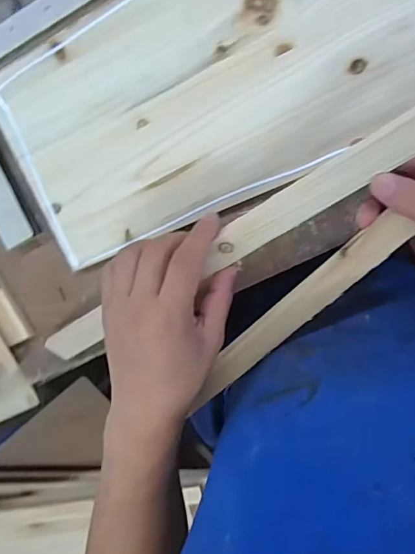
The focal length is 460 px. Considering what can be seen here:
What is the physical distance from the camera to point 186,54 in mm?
401

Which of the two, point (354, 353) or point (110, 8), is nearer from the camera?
point (354, 353)

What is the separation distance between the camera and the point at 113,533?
36.7 cm

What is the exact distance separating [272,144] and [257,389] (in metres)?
0.21

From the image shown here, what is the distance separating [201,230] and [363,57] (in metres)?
0.21

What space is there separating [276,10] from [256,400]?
0.33 meters

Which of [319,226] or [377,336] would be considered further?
[319,226]

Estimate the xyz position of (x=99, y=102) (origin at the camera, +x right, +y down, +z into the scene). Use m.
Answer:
(-0.098, -0.162, 0.424)

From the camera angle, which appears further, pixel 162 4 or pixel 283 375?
pixel 162 4

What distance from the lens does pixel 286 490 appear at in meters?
0.27

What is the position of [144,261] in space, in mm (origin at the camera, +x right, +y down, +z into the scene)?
(-44, -12, 340)

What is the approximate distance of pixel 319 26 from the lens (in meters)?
0.37

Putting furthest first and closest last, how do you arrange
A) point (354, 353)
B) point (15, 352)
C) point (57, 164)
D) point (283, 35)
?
point (15, 352), point (57, 164), point (283, 35), point (354, 353)

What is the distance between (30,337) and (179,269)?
0.23m

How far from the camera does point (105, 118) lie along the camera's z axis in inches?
16.74

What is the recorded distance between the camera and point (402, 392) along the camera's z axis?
29.2 centimetres

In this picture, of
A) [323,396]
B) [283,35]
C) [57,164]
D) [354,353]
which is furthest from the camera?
[57,164]

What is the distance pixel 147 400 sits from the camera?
1.109 feet

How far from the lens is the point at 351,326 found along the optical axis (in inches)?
15.03

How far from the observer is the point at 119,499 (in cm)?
36.2

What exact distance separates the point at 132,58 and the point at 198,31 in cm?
6.5

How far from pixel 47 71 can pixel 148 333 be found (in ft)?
0.90

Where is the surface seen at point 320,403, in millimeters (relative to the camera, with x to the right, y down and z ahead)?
(77, 84, 306)
